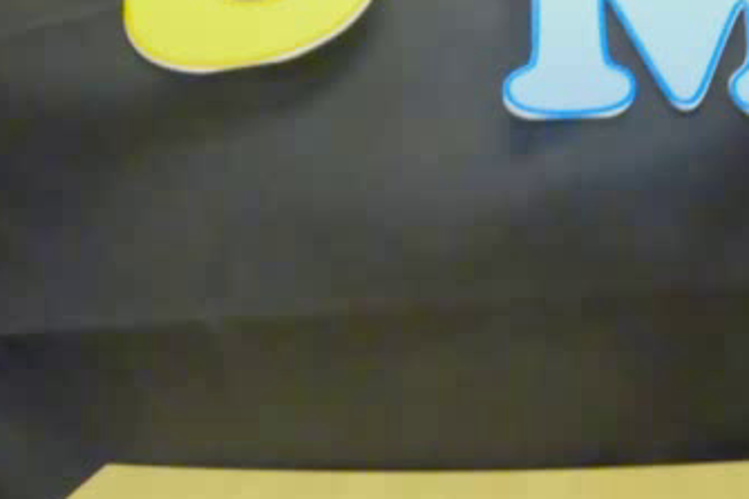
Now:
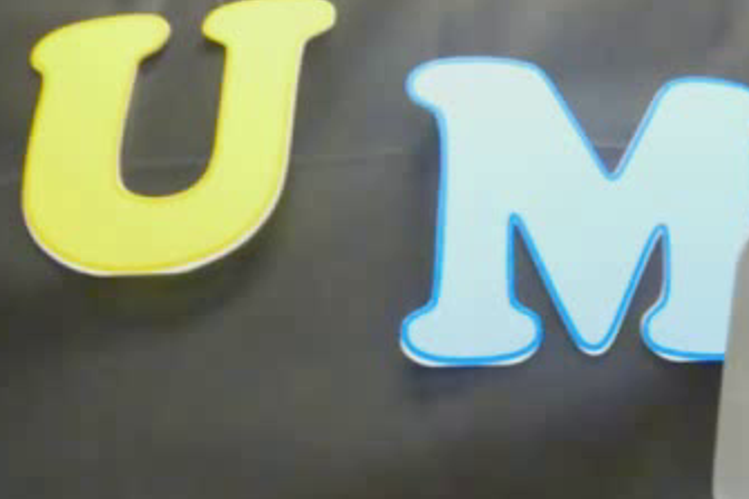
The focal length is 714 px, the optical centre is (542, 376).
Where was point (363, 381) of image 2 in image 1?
[466, 141]
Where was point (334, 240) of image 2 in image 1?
[429, 27]
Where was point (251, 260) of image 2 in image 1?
[353, 46]
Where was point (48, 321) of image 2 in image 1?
[152, 125]
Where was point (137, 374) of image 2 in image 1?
[248, 160]
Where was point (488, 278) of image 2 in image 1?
[582, 41]
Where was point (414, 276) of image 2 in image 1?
[512, 43]
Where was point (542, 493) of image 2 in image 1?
[643, 252]
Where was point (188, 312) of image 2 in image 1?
[294, 98]
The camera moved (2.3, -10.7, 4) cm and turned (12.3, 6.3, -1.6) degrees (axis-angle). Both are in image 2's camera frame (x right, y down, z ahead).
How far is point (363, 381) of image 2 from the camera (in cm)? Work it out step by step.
In image 1: (466, 141)
Lens distortion: too large to triangulate
Depth by eye ≈ 60.1 cm
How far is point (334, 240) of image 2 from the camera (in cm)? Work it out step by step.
In image 1: (429, 27)
Lens distortion: too large to triangulate
Depth by eye ≈ 58.8 cm
